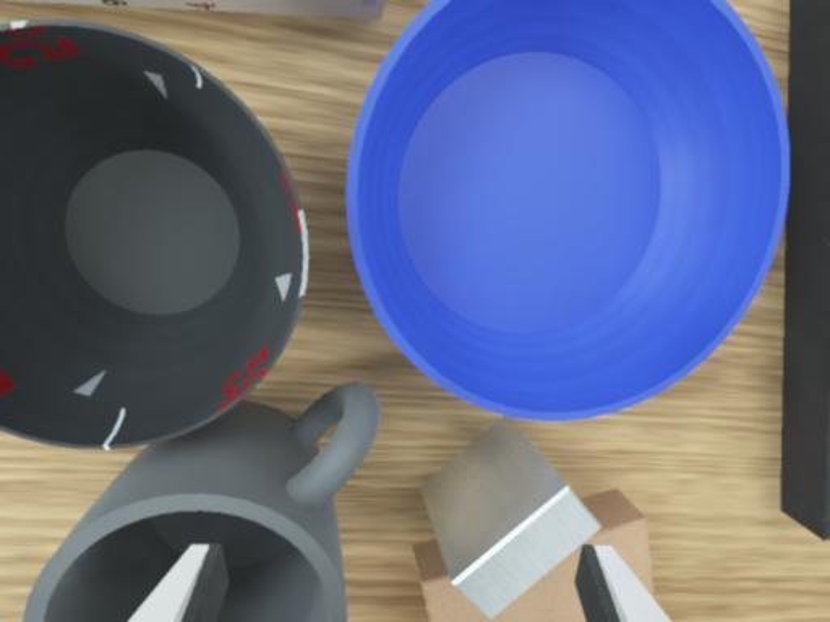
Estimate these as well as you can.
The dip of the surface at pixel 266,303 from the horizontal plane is 62 degrees.
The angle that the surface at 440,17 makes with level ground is 78 degrees.
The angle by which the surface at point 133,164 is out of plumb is 90 degrees.
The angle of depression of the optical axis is 75 degrees.
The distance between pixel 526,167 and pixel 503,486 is 4.0 inches.
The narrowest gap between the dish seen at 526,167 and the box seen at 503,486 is 0.5 inches.
